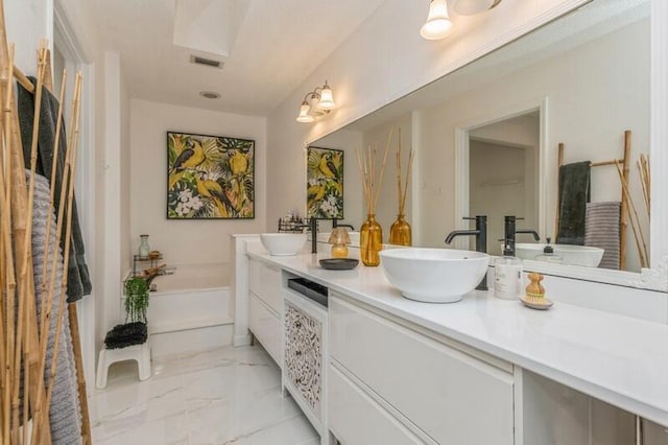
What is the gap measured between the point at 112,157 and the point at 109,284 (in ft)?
3.17

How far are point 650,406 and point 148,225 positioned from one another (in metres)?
3.99

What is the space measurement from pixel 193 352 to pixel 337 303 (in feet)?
5.97

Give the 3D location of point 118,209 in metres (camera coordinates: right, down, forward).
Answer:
(-1.66, -0.10, 2.48)

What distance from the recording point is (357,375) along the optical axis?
1185mm

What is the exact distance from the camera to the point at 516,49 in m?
1.21

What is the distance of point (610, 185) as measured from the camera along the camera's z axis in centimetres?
97

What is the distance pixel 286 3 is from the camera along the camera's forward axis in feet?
6.33

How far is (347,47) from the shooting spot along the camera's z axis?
7.50ft

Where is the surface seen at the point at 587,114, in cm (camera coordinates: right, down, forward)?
(79, -34, 101)

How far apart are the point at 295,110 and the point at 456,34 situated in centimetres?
202

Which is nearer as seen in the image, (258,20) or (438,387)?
(438,387)

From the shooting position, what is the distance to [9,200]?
26.9 inches

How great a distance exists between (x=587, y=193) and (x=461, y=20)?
0.90 meters

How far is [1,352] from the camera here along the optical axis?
0.65 meters

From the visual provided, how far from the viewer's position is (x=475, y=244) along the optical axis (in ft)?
4.63

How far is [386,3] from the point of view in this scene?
187 centimetres

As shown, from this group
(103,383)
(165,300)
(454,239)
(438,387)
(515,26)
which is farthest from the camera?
(165,300)

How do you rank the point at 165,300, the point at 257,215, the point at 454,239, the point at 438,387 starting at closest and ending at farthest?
the point at 438,387 → the point at 454,239 → the point at 165,300 → the point at 257,215

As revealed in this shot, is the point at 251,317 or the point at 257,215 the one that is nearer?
the point at 251,317

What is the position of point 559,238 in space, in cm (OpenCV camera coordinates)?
(77, 5, 109)

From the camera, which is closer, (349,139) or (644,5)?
(644,5)

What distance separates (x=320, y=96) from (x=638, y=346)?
2.24 metres
